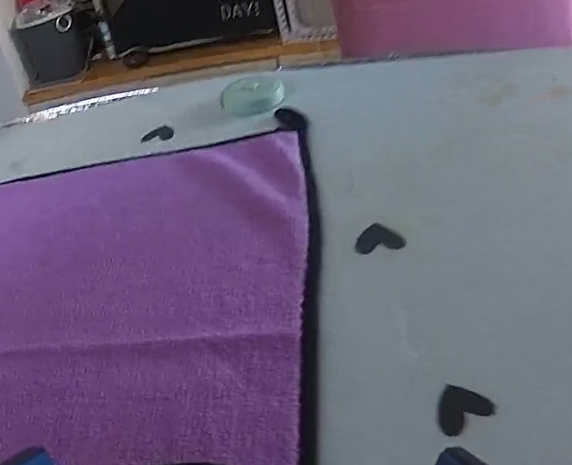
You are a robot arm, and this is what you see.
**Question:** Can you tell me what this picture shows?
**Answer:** A purple cloth with a black border lies on a pale grey-blue surface decorated with dark heart shapes, with a small round greenish object near its far corner and some other items in the background.

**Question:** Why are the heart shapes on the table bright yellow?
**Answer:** They aren't yellow; the hearts are dark, close to black.

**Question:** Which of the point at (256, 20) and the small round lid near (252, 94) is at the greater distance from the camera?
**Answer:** the point at (256, 20)

